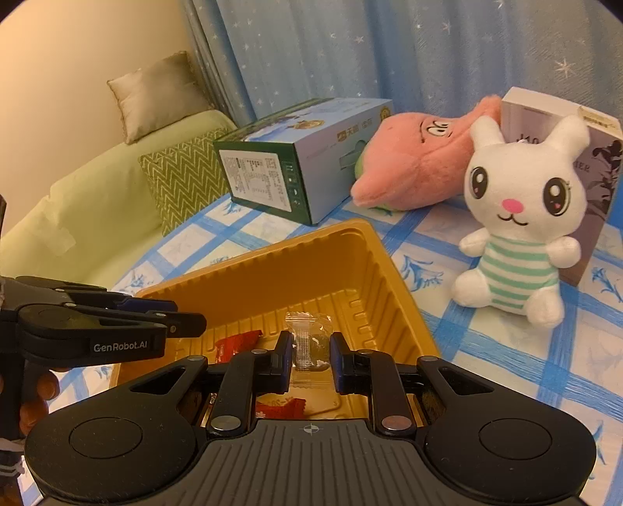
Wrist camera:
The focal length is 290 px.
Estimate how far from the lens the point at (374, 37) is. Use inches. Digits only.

19.6

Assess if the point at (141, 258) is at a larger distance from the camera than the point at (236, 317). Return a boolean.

True

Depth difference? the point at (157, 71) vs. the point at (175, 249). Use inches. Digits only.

22.6

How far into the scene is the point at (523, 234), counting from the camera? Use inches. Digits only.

7.5

